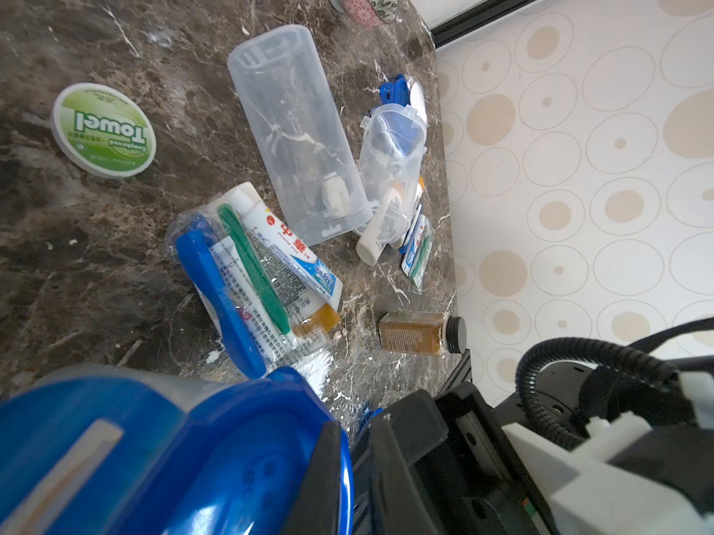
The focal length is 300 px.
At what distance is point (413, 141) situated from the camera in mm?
370

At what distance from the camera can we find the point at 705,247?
54.3cm

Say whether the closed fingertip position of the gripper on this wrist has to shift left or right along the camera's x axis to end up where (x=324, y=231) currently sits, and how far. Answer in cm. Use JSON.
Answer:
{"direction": "left", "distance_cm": 2.5}

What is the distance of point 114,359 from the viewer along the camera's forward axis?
0.553 feet

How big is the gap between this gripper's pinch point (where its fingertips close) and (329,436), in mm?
15

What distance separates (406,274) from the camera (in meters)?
0.49

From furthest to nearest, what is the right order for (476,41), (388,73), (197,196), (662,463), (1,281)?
1. (476,41)
2. (388,73)
3. (197,196)
4. (1,281)
5. (662,463)

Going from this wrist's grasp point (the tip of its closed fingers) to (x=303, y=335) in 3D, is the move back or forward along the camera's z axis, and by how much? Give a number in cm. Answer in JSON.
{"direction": "forward", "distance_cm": 12.0}

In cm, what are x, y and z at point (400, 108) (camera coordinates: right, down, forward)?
(5.2, -17.7, 35.6)

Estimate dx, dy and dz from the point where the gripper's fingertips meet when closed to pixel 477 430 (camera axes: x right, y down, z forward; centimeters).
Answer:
(5.9, 2.4, 5.1)

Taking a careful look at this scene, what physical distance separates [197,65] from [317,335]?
0.21 metres

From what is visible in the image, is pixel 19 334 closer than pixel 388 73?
Yes

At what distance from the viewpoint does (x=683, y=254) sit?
558 mm

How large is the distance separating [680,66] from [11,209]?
2.914 feet

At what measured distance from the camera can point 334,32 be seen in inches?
14.36

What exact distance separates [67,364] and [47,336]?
1.6cm

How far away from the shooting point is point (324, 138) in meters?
0.23

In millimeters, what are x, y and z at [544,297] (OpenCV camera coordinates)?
(424, 63, 682)

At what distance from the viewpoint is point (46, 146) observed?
150 millimetres

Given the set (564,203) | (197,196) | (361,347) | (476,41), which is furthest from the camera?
(476,41)

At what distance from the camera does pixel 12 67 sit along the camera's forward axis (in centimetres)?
14.1

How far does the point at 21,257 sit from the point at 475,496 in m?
0.24

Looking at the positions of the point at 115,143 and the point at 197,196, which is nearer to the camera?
the point at 115,143

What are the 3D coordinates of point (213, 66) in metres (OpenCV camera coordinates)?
(-0.111, -0.146, 0.230)

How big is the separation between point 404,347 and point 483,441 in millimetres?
248

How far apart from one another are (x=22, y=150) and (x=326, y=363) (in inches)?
9.57
